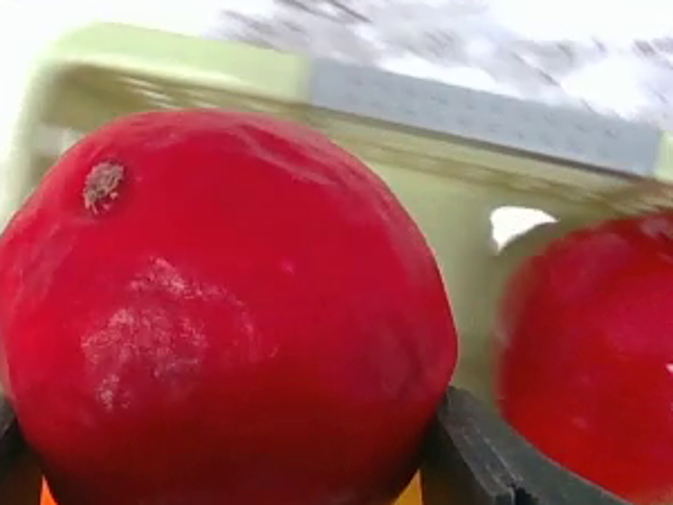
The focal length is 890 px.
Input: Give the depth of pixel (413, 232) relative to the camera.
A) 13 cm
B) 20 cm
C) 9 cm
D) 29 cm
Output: A) 13 cm
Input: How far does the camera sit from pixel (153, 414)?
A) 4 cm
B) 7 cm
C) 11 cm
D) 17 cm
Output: C) 11 cm
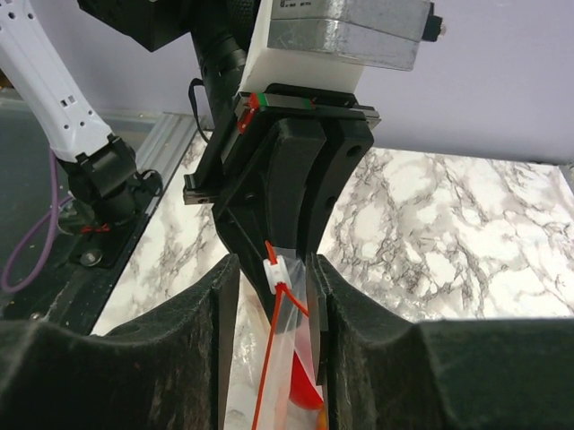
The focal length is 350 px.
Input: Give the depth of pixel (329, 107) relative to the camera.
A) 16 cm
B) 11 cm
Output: A) 16 cm
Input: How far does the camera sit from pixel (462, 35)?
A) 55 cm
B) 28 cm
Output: A) 55 cm
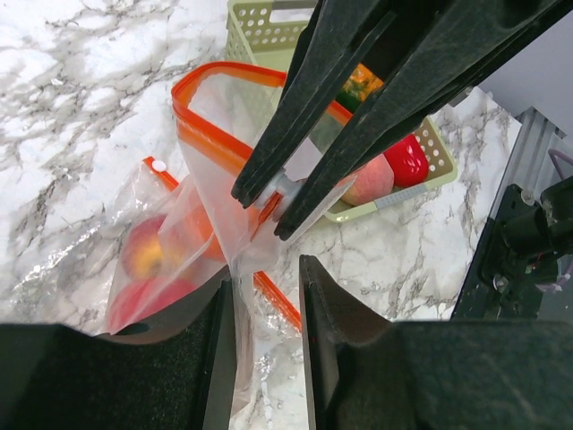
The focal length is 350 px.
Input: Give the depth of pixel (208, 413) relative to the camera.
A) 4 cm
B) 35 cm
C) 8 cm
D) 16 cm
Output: C) 8 cm
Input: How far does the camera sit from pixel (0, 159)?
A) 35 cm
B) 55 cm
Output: A) 35 cm
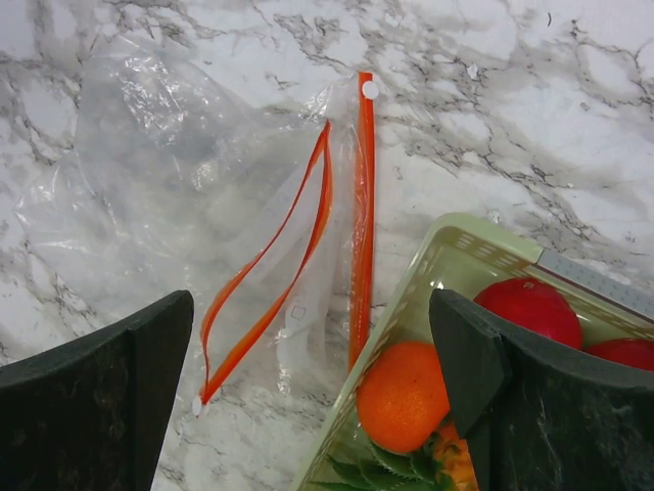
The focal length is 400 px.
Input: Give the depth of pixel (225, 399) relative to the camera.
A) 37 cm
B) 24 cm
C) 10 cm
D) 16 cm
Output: A) 37 cm
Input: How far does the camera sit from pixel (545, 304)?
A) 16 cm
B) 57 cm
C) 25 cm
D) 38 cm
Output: C) 25 cm
